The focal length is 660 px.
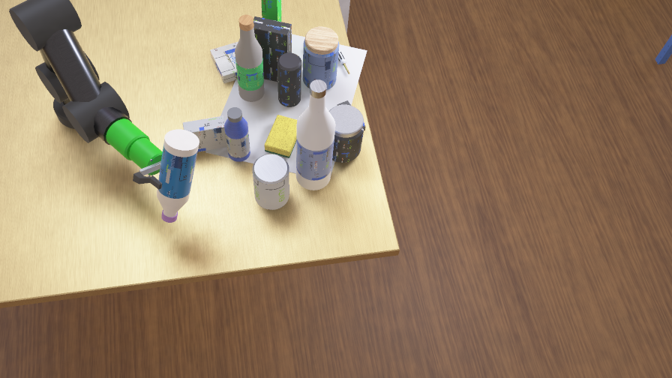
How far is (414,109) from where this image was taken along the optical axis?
266.6 cm

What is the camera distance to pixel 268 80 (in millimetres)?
1585

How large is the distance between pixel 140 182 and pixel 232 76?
17.67 inches

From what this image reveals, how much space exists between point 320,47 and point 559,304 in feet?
4.37

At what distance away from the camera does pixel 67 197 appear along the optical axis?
138.9 cm

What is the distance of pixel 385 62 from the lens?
2.79 metres

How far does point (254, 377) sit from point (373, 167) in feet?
3.07

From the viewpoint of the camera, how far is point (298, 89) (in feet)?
4.94

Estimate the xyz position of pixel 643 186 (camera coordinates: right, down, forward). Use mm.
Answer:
(1181, -10, 2535)

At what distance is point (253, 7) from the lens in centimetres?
171.1

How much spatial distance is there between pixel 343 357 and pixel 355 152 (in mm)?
909

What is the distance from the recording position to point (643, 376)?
2144 millimetres

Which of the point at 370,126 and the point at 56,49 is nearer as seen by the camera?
the point at 56,49

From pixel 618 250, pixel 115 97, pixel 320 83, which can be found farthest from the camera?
pixel 618 250

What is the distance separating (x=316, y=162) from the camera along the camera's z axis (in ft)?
4.39

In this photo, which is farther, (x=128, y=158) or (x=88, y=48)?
(x=88, y=48)

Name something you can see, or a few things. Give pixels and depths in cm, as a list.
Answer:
- jar (347,133): 138.3 cm
- box (225,61): 157.1 cm
- bottle (315,140): 127.5 cm

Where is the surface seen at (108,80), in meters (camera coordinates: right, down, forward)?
(-0.537, -0.255, 1.558)
